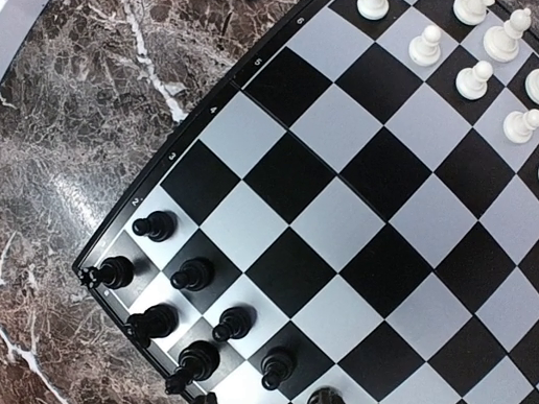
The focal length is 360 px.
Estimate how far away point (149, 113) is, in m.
0.197
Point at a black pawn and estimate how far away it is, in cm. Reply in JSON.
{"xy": [158, 226], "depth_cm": 17.0}
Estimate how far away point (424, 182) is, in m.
0.152
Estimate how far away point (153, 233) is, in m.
0.169
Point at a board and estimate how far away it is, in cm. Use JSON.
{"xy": [362, 207], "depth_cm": 15.9}
